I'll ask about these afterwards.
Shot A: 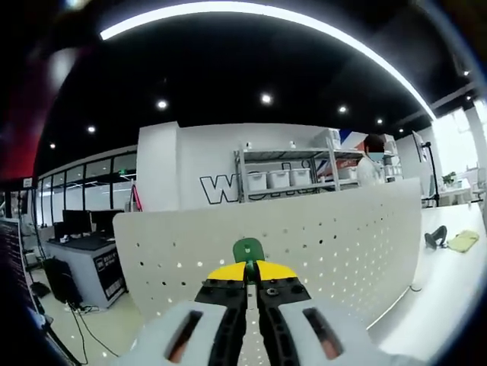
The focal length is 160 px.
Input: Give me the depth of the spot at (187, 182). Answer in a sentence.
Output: The spot at (187, 182) is at a depth of 2518 mm.
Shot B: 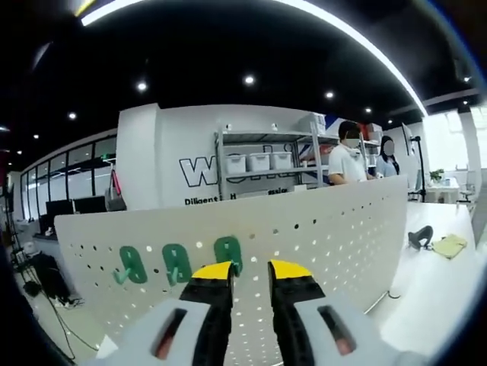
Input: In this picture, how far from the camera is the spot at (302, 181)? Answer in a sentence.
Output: In this image, the depth of the spot at (302, 181) is roughly 2955 mm.
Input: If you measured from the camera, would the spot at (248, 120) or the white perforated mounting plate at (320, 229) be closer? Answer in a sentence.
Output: From the camera's viewpoint, the closer of the spot at (248, 120) and the white perforated mounting plate at (320, 229) is the white perforated mounting plate at (320, 229).
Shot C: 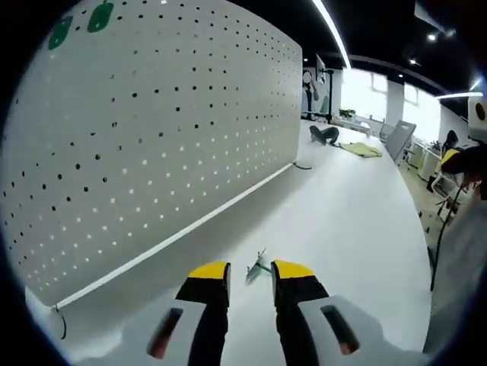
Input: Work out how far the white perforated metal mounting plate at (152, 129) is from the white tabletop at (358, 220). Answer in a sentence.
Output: From the white perforated metal mounting plate at (152, 129) to the white tabletop at (358, 220) it is 351 mm.
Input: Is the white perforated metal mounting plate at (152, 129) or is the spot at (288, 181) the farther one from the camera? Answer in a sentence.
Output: Of the white perforated metal mounting plate at (152, 129) and the spot at (288, 181), the more remote from the camera is the spot at (288, 181).
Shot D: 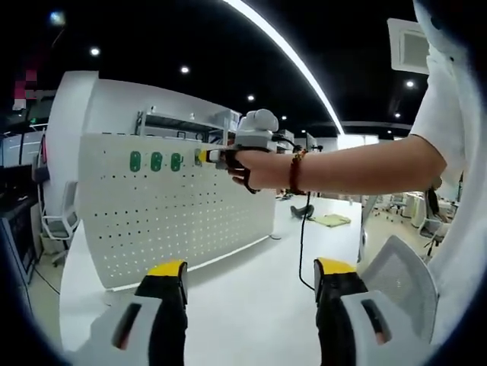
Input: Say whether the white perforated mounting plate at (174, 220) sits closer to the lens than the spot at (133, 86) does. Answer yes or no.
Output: Yes.
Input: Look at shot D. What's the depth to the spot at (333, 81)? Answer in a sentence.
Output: From the lens, the spot at (333, 81) is about 2489 mm away.
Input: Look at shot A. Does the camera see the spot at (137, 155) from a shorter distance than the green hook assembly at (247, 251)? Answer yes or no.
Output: No.
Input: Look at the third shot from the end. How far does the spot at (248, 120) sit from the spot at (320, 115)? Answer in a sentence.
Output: The 3D distance between the spot at (320, 115) and the spot at (248, 120) comes to 1355 mm.
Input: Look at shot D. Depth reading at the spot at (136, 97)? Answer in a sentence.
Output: The camera sees the spot at (136, 97) at a depth of 1949 mm.
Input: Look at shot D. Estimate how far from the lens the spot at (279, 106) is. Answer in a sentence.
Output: The spot at (279, 106) appears at a camera distance of 4162 mm.
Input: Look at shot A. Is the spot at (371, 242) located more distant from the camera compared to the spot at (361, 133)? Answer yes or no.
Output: No.
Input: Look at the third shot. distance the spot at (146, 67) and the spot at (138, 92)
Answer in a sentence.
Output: The distance from the spot at (146, 67) to the spot at (138, 92) is 30 mm.
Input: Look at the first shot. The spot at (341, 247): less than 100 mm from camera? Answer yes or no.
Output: No.
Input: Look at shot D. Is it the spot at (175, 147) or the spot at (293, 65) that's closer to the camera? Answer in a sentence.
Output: Depth-wise, of the spot at (175, 147) and the spot at (293, 65), the nearer is the spot at (175, 147).
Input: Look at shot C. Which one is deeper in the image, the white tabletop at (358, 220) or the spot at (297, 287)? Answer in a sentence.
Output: Of the spot at (297, 287) and the white tabletop at (358, 220), the one farther from the camera is the white tabletop at (358, 220).
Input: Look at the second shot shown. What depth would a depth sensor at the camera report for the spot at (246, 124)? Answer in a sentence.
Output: The depth at the spot at (246, 124) is 2721 mm.
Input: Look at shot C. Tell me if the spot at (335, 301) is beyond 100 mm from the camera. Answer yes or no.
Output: No.
